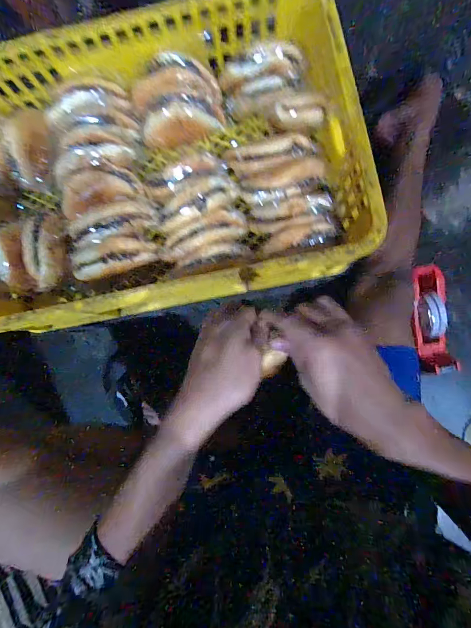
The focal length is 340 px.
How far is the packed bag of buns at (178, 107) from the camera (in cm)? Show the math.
Edge pixels: (176, 52), (176, 149)
Physical size ~ 16.9 cm
Size in pixels = 149 - 52 = 97 px
Depth = focal length * physical size / size in pixels = 340 * 16.9 / 97 = 59.2 cm
